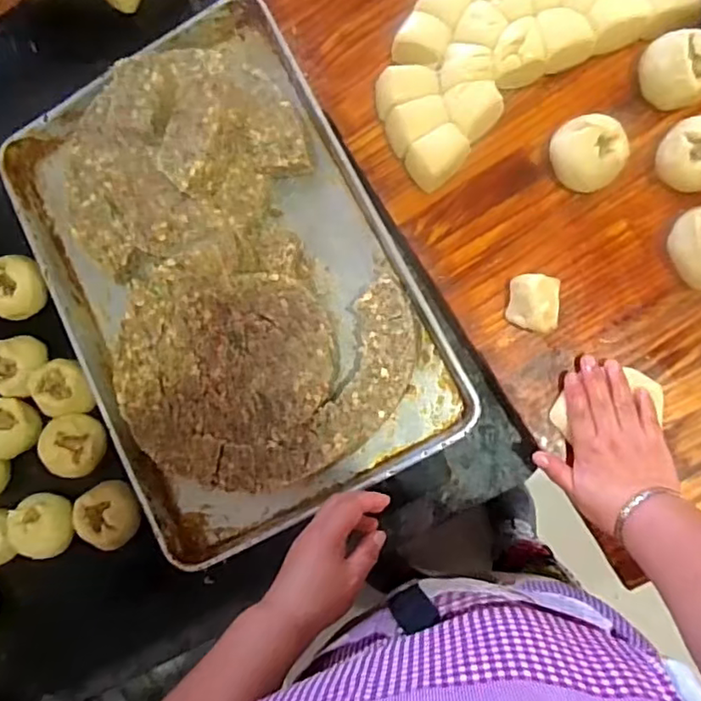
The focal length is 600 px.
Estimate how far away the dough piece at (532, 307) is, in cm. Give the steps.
Endpoints: (532, 273), (532, 332)
Actual size ≈ 6.2 cm
Size in pixels = 332 - 273 = 59 px
Depth = focal length * actual size / size in pixels = 600 * 6.2 / 59 = 63.1 cm
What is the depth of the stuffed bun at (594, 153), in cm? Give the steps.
Endpoints: (548, 153), (630, 153)
Actual size ≈ 8.5 cm
Size in pixels = 630 - 548 = 82 px
Depth = focal length * actual size / size in pixels = 600 * 8.5 / 82 = 62.2 cm
